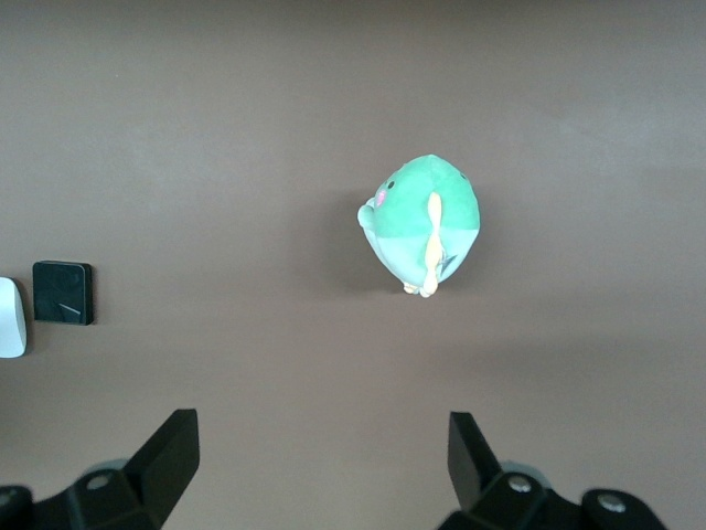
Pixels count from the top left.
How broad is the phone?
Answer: 7.9 cm
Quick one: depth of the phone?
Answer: 57.2 cm
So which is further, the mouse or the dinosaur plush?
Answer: The mouse
